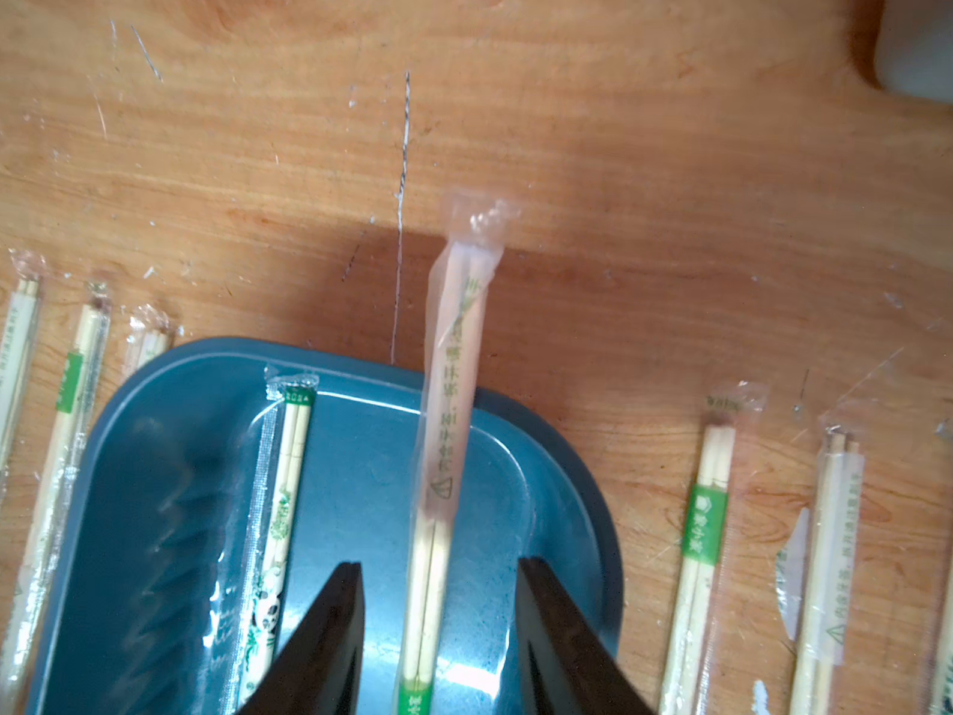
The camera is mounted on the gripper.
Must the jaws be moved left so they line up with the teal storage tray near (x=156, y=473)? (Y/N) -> Y.
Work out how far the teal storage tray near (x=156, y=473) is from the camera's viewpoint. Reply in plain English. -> The camera is 152 millimeters from the teal storage tray near (x=156, y=473).
